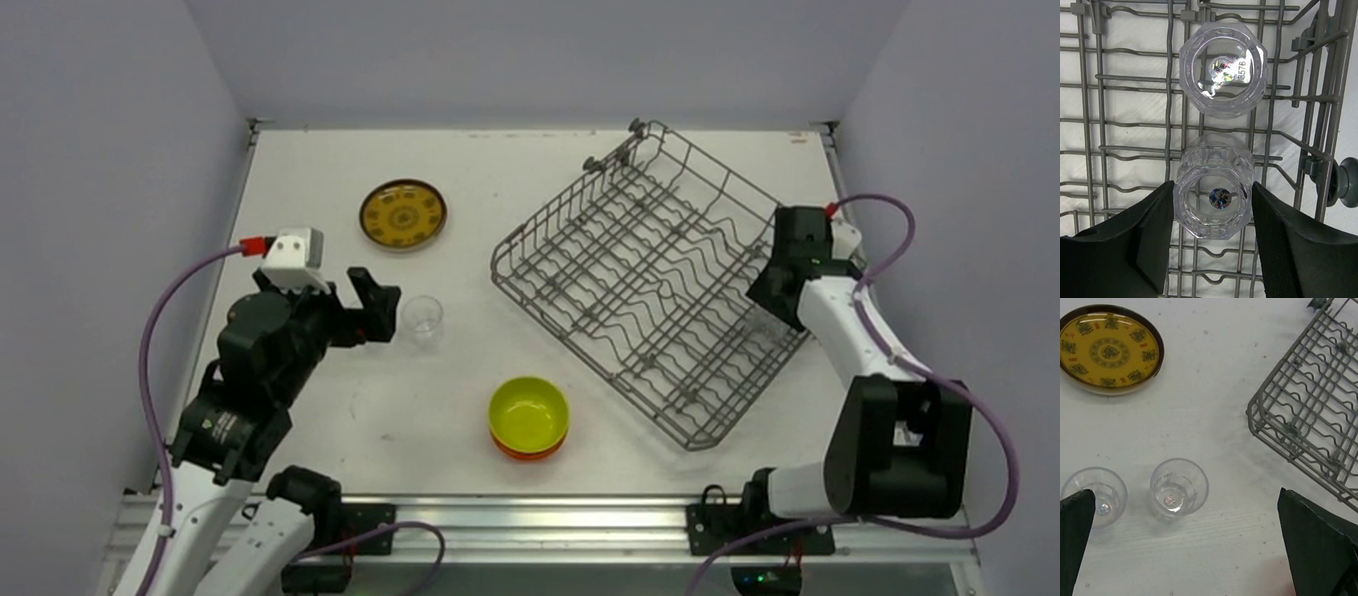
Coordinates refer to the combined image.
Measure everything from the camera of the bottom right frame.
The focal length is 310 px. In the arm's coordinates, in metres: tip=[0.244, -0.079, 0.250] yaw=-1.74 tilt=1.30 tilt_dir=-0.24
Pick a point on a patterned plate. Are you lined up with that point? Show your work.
Patterned plate: pixel (1106, 349)
Going straight down, the gripper lands at: (1141, 570)
Gap right in the image ≈ -0.074 m
Gap up in the image ≈ 0.292 m
Image right, in the arm's axes = (cos(yaw), sin(yaw)) = (cos(-1.74), sin(-1.74)) = (-0.168, -0.986)
Image up, in the arm's axes = (-sin(yaw), cos(yaw)) = (0.986, -0.168)
Move = gap right * image right + gap up * image up = -0.074 * (-0.168, -0.986) + 0.292 * (0.986, -0.168) = (0.300, 0.024) m
New position = tip + move = (0.244, -0.079) + (0.300, 0.024) = (0.544, -0.055) m
Length of the move = sqrt(0.300^2 + 0.024^2) = 0.301 m
Lined up (within 0.02 m)? 0.301 >= 0.02, so no
